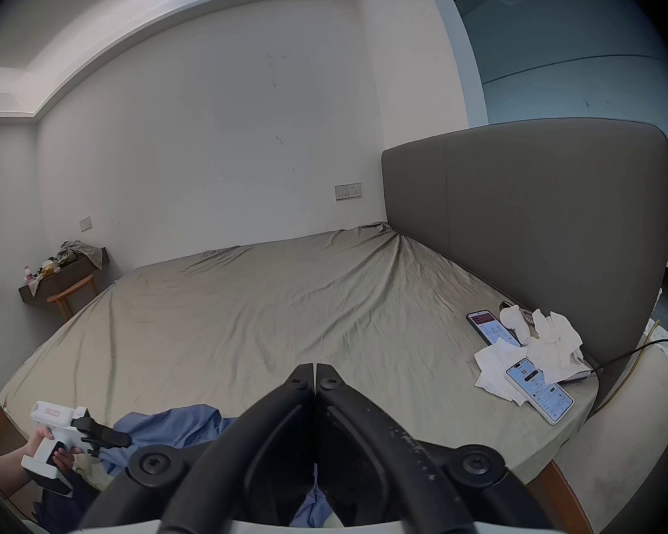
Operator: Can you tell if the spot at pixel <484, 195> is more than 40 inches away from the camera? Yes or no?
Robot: No.
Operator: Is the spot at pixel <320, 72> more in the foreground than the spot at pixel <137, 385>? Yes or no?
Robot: No.
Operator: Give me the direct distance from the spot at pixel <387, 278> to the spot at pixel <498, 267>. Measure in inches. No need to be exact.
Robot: roughly 15 inches
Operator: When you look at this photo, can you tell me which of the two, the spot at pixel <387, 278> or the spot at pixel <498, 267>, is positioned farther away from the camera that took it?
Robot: It's the spot at pixel <387, 278>.
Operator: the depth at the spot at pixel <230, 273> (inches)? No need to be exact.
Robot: Roughly 42 inches from the viewpoint.
